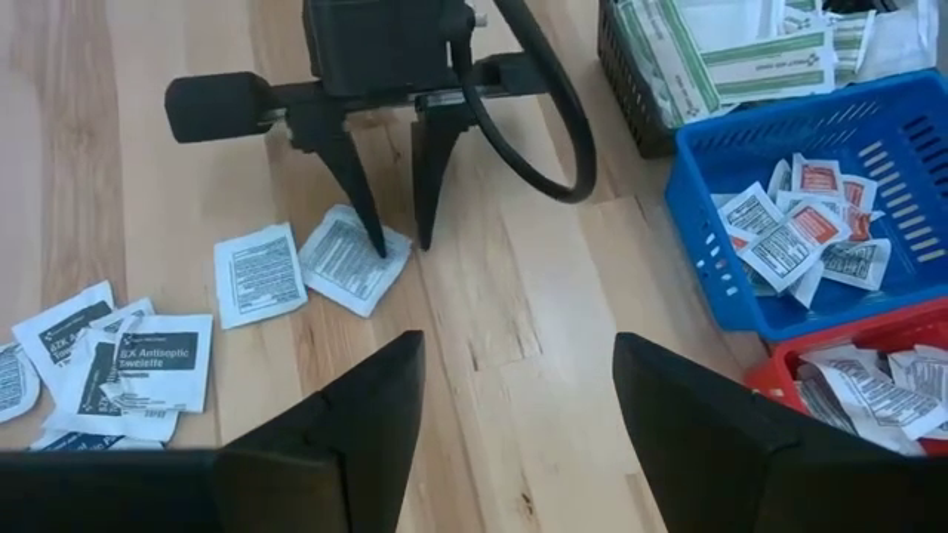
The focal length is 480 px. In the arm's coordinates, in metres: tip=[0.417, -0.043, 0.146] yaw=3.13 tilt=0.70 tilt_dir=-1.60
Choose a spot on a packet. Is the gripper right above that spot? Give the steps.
Packet: pixel (785, 252)
Going straight down, the gripper lands at: (490, 400)
Error right in the picture: about 0.163 m
Error up in the picture: about 0.078 m
Picture right, in the arm's axes = (cos(yaw), sin(yaw)) = (cos(3.13), sin(3.13)) = (-1.000, 0.012)
Picture up, in the arm's axes = (-sin(yaw), cos(yaw)) = (-0.012, -1.000)
Move = error right * picture right + error up * picture up = 0.163 * (-1.000, 0.012) + 0.078 * (-0.012, -1.000) = (-0.164, -0.076) m
Goal = tip + move = (0.417, -0.043) + (-0.164, -0.076) = (0.253, -0.119) m
Length of the move = sqrt((-0.164)^2 + (-0.076)^2) = 0.181 m
Lined up (within 0.02 m)? 0.181 >= 0.02, so no
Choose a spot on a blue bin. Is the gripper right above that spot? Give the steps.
Blue bin: pixel (874, 126)
Going straight down, the gripper lands at: (490, 400)
Error right in the picture: about 0.225 m
Error up in the picture: about 0.154 m
Picture right, in the arm's axes = (cos(yaw), sin(yaw)) = (cos(3.13), sin(3.13)) = (-1.000, 0.012)
Picture up, in the arm's axes = (-sin(yaw), cos(yaw)) = (-0.012, -1.000)
Move = error right * picture right + error up * picture up = 0.225 * (-1.000, 0.012) + 0.154 * (-0.012, -1.000) = (-0.227, -0.151) m
Goal = tip + move = (0.417, -0.043) + (-0.227, -0.151) = (0.190, -0.194) m
Length of the move = sqrt((-0.227)^2 + (-0.151)^2) = 0.273 m
Lined up (within 0.02 m)? 0.273 >= 0.02, so no
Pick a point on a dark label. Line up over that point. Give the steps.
Dark label: pixel (57, 338)
Going straight down, the gripper lands at: (490, 400)
Error right in the picture: about -0.233 m
Error up in the picture: about 0.029 m
Picture right, in the arm's axes = (cos(yaw), sin(yaw)) = (cos(3.13), sin(3.13)) = (-1.000, 0.012)
Picture up, in the arm's axes = (-sin(yaw), cos(yaw)) = (-0.012, -1.000)
Move = error right * picture right + error up * picture up = -0.233 * (-1.000, 0.012) + 0.029 * (-0.012, -1.000) = (0.233, -0.032) m
Goal = tip + move = (0.417, -0.043) + (0.233, -0.032) = (0.650, -0.075) m
Length of the move = sqrt(0.233^2 + (-0.032)^2) = 0.235 m
Lined up already (within 0.02 m)? 0.235 >= 0.02, so no
